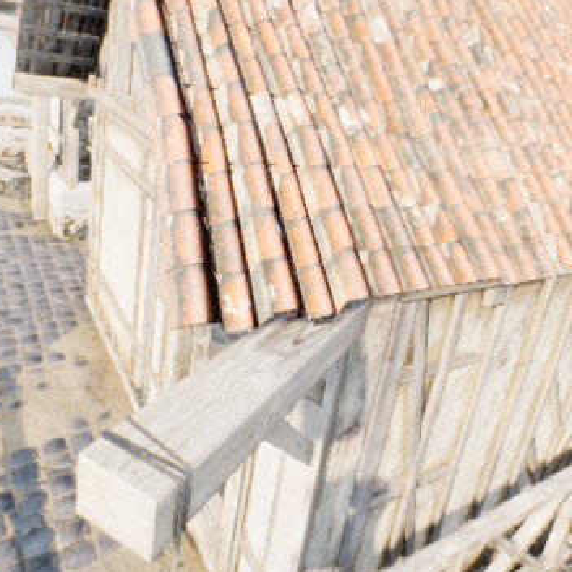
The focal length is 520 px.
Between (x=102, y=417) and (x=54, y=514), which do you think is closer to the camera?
(x=54, y=514)

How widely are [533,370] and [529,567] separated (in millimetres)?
1743

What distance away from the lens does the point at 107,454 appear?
4.64 feet

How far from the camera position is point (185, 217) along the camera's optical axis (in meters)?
1.98

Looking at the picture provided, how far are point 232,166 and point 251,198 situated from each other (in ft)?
0.62

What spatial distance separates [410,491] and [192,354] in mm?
2236

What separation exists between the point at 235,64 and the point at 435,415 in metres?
2.33

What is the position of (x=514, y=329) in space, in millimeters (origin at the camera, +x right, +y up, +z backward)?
(1503, -268, -3390)

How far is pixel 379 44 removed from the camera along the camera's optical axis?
120 inches

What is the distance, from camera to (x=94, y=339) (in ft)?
23.2

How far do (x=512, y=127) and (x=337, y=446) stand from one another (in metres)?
2.42

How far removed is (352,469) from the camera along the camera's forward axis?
3037mm

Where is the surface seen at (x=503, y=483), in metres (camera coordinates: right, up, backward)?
(1.74, -1.54, -4.29)

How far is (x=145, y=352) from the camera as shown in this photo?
5.57m

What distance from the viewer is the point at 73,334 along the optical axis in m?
7.10

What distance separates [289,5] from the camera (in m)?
2.70

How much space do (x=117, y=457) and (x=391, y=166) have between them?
192 centimetres

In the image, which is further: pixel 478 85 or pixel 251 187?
pixel 478 85

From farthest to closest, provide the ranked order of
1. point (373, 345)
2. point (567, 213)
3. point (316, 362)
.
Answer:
point (567, 213), point (373, 345), point (316, 362)

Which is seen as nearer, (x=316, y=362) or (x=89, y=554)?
(x=316, y=362)

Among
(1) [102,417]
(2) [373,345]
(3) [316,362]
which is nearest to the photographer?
(3) [316,362]

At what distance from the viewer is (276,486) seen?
3.37m

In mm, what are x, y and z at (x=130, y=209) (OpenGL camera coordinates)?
(-1712, 880, -5784)
